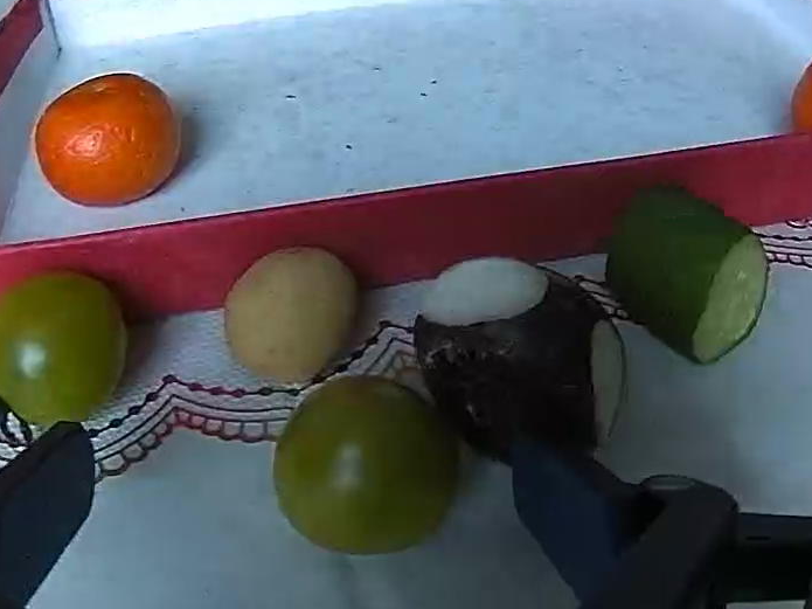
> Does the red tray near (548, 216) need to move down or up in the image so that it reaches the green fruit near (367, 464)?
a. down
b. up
a
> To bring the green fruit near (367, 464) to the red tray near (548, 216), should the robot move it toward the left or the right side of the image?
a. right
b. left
a
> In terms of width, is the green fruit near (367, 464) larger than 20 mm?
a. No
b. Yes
b
